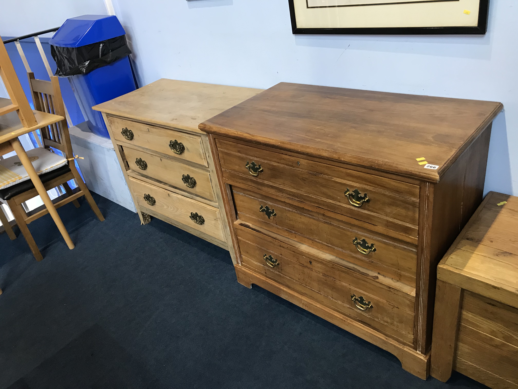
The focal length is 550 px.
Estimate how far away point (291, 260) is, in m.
2.259
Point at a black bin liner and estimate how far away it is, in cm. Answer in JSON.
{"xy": [88, 56], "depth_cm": 291.3}
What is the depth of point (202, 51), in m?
2.776
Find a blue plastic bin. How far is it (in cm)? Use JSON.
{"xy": [99, 76], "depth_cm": 300.1}
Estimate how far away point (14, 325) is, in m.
2.624
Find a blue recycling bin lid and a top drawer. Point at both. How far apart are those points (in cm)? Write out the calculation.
Blue recycling bin lid: pixel (87, 30), depth ≈ 285.2 cm
Top drawer: pixel (325, 185), depth ≈ 191.5 cm
Difference across the image ≈ 138.5 cm
Depth difference = 285.2 - 191.5 = 93.7 cm
Distance = √(difference across the image² + depth difference²) = √(138.5² + 93.7²) = 167.2 cm
